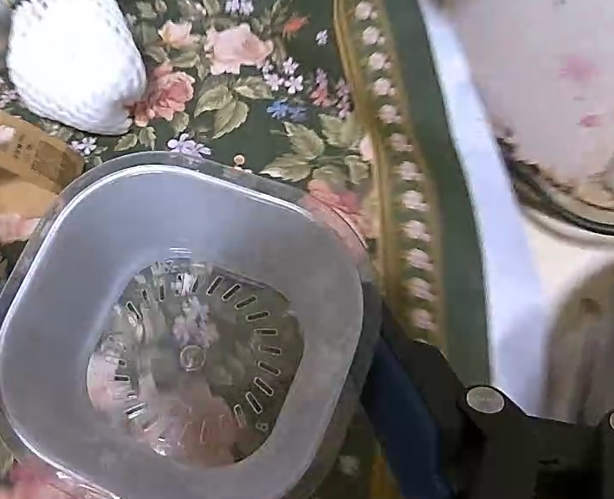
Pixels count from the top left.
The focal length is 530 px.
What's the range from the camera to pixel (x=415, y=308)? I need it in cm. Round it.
30 cm

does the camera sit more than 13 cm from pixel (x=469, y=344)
yes

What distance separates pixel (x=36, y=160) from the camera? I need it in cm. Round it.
27 cm

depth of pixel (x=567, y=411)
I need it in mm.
219 mm

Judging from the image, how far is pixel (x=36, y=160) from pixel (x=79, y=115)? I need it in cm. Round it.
4 cm

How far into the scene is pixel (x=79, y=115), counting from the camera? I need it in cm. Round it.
30 cm

